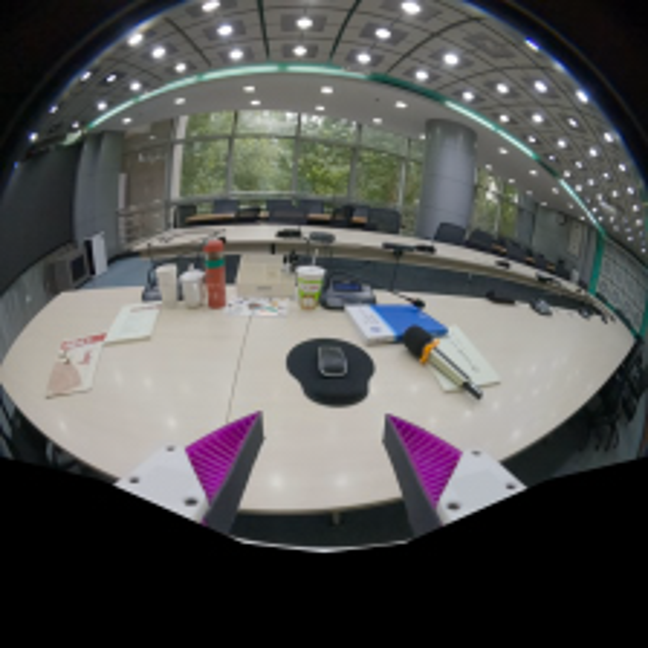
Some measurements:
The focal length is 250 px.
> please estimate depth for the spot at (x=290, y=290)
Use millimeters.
~910 millimeters
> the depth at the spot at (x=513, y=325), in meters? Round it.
~0.93 meters
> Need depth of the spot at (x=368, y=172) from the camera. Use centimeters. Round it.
~512 centimeters
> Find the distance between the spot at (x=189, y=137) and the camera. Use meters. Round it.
~3.73 meters
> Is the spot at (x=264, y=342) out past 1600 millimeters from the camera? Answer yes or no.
no
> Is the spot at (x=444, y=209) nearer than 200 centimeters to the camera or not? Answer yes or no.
no
